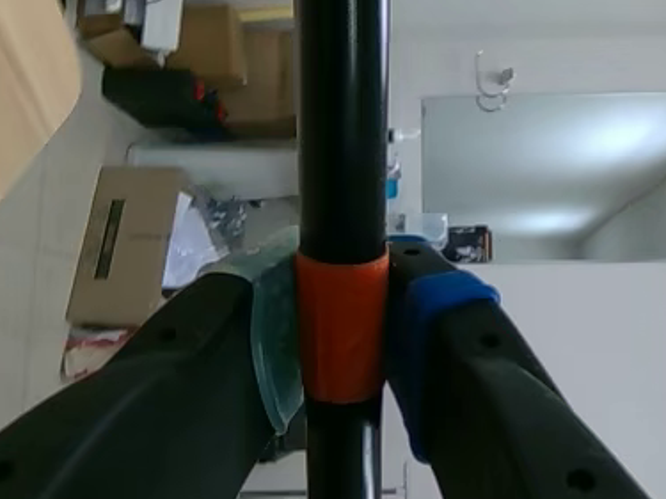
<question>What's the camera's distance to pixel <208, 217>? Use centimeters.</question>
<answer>The depth is 236.5 centimeters.</answer>
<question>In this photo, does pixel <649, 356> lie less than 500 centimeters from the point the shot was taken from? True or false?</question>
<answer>true</answer>
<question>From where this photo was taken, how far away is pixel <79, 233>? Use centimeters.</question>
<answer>That's 208.4 centimeters.</answer>
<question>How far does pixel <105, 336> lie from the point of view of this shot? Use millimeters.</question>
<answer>It's about 2020 millimeters away.</answer>
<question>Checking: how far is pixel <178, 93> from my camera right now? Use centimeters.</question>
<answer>It's about 217.9 centimeters away.</answer>
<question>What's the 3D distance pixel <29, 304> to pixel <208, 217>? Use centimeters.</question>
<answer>Straight line: 67.4 centimeters.</answer>
